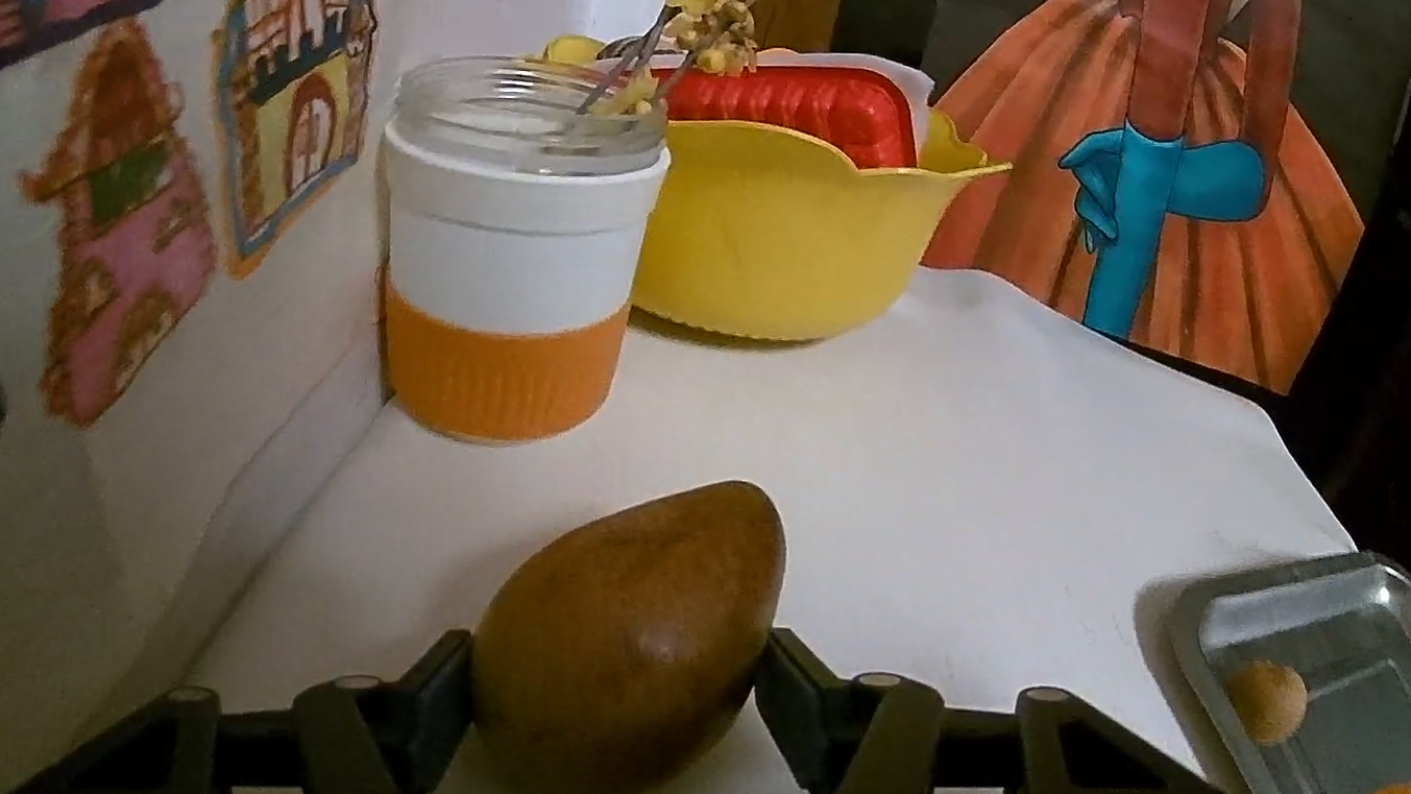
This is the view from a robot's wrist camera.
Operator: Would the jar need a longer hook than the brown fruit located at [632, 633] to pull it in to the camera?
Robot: Yes.
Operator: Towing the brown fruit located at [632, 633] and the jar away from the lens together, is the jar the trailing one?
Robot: No.
